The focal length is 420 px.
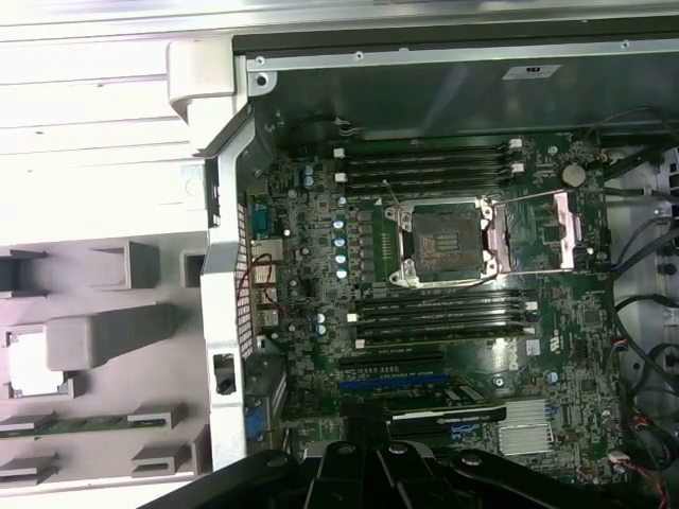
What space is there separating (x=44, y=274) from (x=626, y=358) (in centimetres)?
52.0

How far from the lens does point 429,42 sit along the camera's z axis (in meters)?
0.21

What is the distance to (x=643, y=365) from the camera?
0.36 m

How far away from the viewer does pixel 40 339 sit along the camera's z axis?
0.35 m

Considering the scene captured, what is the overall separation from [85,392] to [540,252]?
41.4 centimetres

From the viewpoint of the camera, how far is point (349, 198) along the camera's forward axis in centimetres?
36.0

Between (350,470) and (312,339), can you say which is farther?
(312,339)

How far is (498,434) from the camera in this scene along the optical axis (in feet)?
1.15

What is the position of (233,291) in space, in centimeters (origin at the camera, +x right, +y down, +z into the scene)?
(-5.1, 1.5, 20.5)

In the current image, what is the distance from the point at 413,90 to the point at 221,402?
0.689 feet

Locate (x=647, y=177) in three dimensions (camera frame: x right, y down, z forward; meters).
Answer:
(0.285, -0.076, 0.383)

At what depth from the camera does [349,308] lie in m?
0.34

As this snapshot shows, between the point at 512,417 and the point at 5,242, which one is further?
the point at 5,242

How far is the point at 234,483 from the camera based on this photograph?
0.316 ft

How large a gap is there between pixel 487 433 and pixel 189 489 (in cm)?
32.1

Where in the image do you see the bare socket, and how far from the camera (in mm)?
(445, 238), 359 mm

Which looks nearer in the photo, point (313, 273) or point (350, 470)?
point (350, 470)

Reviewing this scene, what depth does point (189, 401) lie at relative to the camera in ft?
1.19
